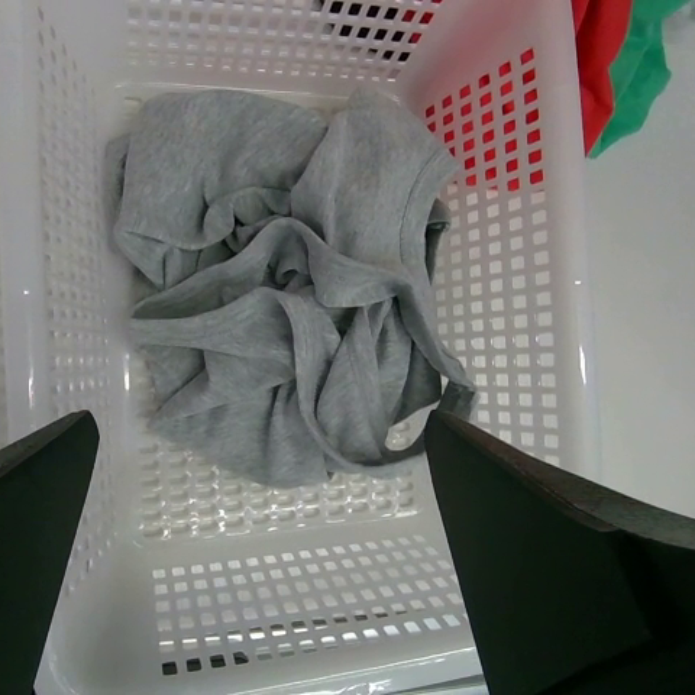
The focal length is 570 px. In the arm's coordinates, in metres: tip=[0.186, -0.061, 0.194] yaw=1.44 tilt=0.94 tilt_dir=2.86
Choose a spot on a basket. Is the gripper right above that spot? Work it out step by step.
Basket: at (523, 291)
Going straight down, the gripper lands at: (201, 398)
Gap right in the picture ≈ 0.164 m
Gap up in the picture ≈ 0.057 m
Picture right, in the arm's axes = (cos(yaw), sin(yaw)) = (cos(1.44), sin(1.44)) = (0.130, 0.991)
Picture up, in the arm's axes = (-sin(yaw), cos(yaw)) = (-0.991, 0.130)
Move = gap right · picture right + gap up · picture up = 0.164 · (0.130, 0.991) + 0.057 · (-0.991, 0.130) = (-0.035, 0.170) m
New position = tip + move = (0.186, -0.061) + (-0.035, 0.170) = (0.151, 0.109) m
Length of the move = √((-0.035)² + 0.170²) = 0.174 m
Lined up (within 0.02 m)? 0.174 ≥ 0.02, so no
